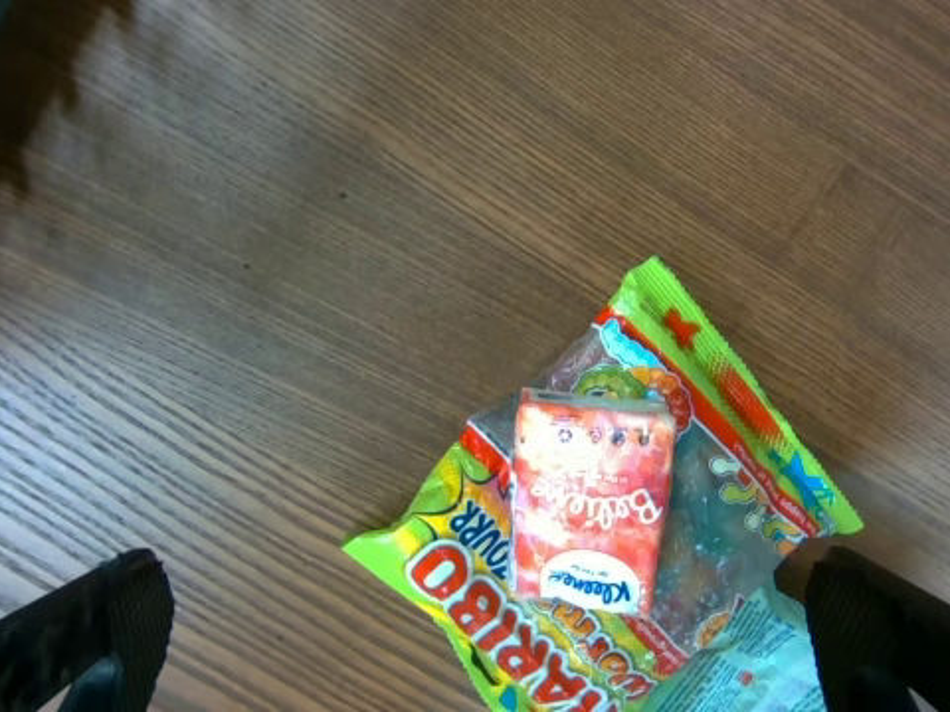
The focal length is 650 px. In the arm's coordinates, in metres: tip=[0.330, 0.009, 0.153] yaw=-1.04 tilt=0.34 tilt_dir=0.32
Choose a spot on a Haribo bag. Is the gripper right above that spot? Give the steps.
Haribo bag: pixel (555, 655)
Going straight down, the gripper lands at: (461, 388)
Offset right in the image ≈ 0.037 m
Offset up in the image ≈ -0.101 m
Image right, in the arm's axes = (cos(yaw), sin(yaw)) = (cos(-1.04), sin(-1.04)) = (0.506, -0.862)
Image up, in the arm's axes = (-sin(yaw), cos(yaw)) = (0.862, 0.506)
Move = offset right × image right + offset up × image up = 0.037 × (0.506, -0.862) + (-0.101) × (0.862, 0.506) = (-0.068, -0.083) m
Goal = tip + move = (0.330, 0.009) + (-0.068, -0.083) = (0.262, -0.074) m
Length of the move = √((-0.068)² + (-0.083)²) = 0.107 m
Lined up (within 0.02 m)? 0.107 ≥ 0.02, so no
